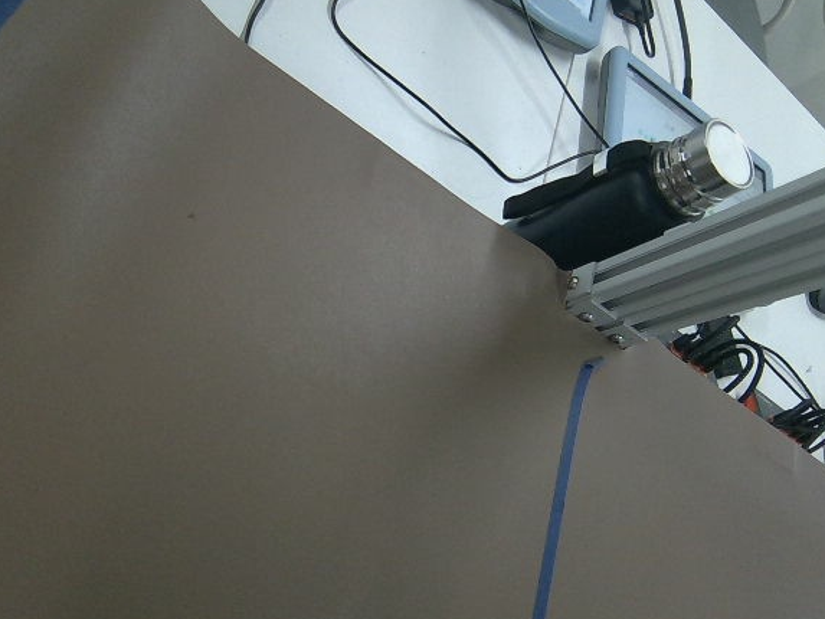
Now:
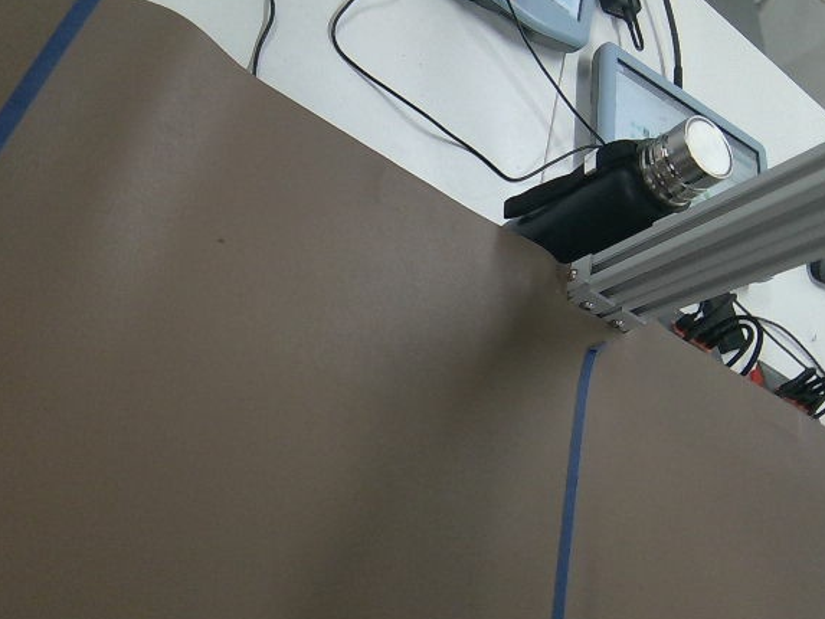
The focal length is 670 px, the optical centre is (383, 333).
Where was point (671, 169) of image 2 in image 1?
[688, 174]
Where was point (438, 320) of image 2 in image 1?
[426, 321]
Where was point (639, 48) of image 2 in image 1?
[650, 55]
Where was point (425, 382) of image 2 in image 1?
[408, 388]
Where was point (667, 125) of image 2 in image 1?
[675, 134]
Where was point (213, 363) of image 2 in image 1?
[173, 353]
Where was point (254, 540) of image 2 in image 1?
[205, 555]
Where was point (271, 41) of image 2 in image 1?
[266, 13]
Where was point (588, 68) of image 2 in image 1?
[596, 71]
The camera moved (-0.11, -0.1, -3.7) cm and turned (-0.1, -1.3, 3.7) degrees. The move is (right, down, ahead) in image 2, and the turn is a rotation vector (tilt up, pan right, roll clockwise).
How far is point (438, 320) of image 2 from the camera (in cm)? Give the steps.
Match in image 1: (426, 321)
Lens distortion: small
Corrected for the turn = (426, 321) rotated by (0.1, 1.3, -3.7) degrees = (440, 317)
Parallax in y = 317 − 320 = -3 px, too small to triangulate
Depth by eye ≈ 44.5 cm
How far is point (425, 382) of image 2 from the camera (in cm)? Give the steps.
Match in image 1: (408, 388)
Lens distortion: small
Corrected for the turn = (408, 388) rotated by (0.1, 1.3, -3.7) degrees = (427, 385)
Parallax in y = 385 − 382 = 3 px, too small to triangulate
Depth by eye ≈ 42.5 cm
